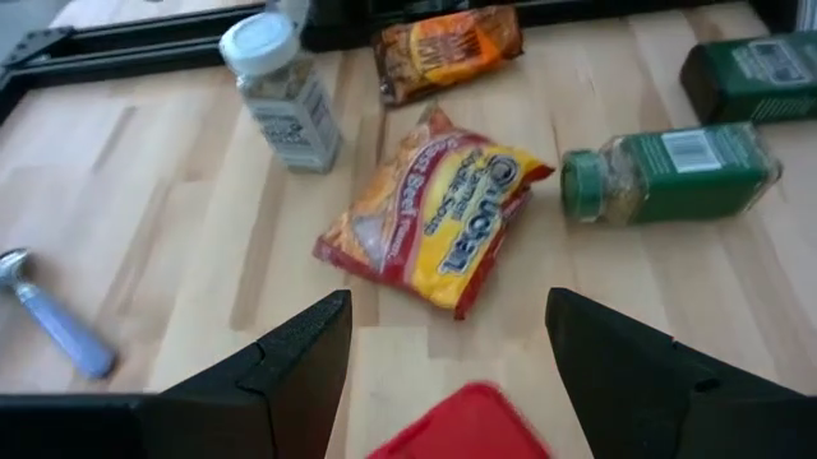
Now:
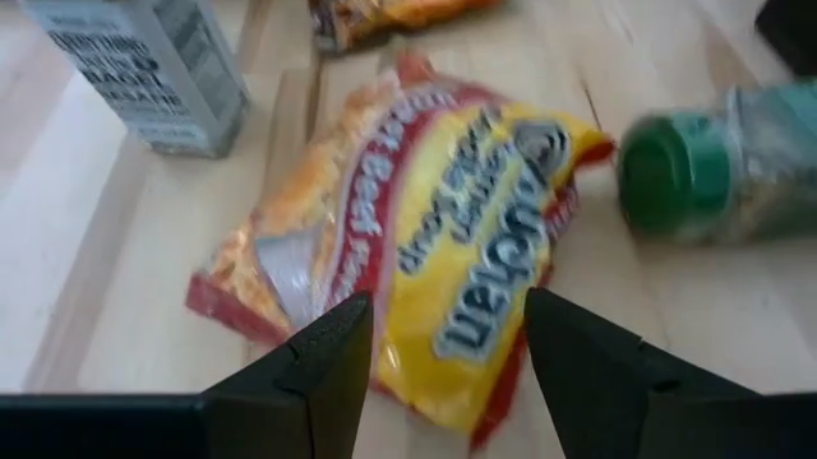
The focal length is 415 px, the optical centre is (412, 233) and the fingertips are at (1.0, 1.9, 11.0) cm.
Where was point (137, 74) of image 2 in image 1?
[289, 132]
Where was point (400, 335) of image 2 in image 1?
[423, 264]
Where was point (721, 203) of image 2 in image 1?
[598, 202]
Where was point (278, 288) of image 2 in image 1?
[364, 244]
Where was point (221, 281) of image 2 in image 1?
[333, 240]
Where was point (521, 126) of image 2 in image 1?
[493, 159]
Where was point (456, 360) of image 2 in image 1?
[449, 274]
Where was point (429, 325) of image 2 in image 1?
[437, 259]
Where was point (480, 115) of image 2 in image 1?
[470, 154]
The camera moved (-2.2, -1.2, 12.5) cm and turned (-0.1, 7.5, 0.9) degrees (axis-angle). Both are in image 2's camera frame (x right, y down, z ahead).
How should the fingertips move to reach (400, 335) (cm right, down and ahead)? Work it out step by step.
In image 1: (423, 264)
Lens distortion: small
With the camera's turn undone = (423, 264) rotated by (0.1, -7.5, -0.9) degrees = (369, 264)
Parallax in y = 264 - 335 = -71 px
Pixels from centre = 264 - 233 = 31 px
Depth = (focal length * move down - pixels from centre * move ahead) / parallax = (415 * (-1.2) - 31 * 12.5) / (-71) = (-498 - 387.5) / (-71) = -885.5 / (-71) = 12.5 cm
Right of the camera = (x - centre x) * depth / focal length = (400 - 412) * 12.5 / 415 = -0.4 cm
Down from the camera = (y - centre y) * depth / focal length = (335 - 233) * 12.5 / 415 = 3.1 cm
From the fingertips = (right, down, depth) - fingertips = (-0.4, 3.1, 12.5) - (1.0, 1.9, 11.0) = (-1.4, 1.2, 1.5) cm
Between the fingers? maybe
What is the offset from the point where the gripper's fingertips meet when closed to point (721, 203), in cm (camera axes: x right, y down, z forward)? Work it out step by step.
In image 1: (598, 202)
Lens distortion: small
With the camera's turn undone = (598, 202) rotated by (0.1, -7.5, -0.9) degrees = (536, 200)
Parallax in x = 536 - 721 = -185 px
Pixels from centre = 536 - 412 = 124 px
Depth = (focal length * move right - pixels from centre * move ahead) / parallax = (415 * (-2.2) - 124 * 12.5) / (-185) = (-913 - 1550) / (-185) = -2463 / (-185) = 13.3 cm
Right of the camera: about 10.1 cm
Down from the camera: about -1.0 cm
From the fingertips = (right, down, depth) - fingertips = (10.1, -1.0, 13.3) - (1.0, 1.9, 11.0) = (9.1, -2.9, 2.3) cm
Between the fingers? no
